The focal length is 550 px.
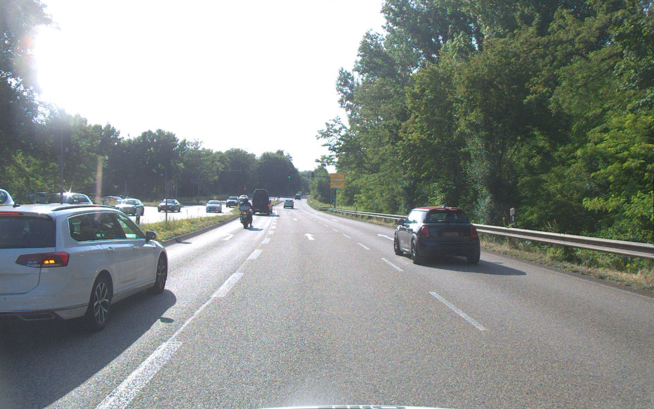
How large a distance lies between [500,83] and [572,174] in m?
10.5

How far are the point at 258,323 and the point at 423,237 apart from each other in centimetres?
730

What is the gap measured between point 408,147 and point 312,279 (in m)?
24.4

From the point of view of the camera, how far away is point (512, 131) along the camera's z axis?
22907 mm

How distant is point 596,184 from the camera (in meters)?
31.7

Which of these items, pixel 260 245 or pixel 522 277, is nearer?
pixel 522 277

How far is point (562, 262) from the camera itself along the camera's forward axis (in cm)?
1407

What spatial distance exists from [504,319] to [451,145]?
87.1 feet

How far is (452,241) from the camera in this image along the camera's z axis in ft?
43.1

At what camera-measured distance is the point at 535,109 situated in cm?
2308

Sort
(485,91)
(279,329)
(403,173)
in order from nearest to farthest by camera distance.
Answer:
(279,329), (485,91), (403,173)

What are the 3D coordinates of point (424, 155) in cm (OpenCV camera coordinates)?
(565, -266, 3361)

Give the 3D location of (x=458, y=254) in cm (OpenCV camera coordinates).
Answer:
(301, 120, 1308)

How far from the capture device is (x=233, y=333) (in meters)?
6.52

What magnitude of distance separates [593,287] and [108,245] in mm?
8525

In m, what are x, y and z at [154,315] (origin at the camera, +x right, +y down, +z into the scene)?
(-2.46, 1.51, 7.59)

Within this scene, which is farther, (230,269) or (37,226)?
(230,269)

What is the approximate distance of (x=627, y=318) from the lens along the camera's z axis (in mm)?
7552

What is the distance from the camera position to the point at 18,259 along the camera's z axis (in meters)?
5.10

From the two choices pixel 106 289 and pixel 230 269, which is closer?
pixel 106 289

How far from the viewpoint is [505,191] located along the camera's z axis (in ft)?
82.6

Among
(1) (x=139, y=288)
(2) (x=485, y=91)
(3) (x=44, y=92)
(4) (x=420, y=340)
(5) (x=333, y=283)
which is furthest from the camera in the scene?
(3) (x=44, y=92)

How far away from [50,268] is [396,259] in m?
11.0
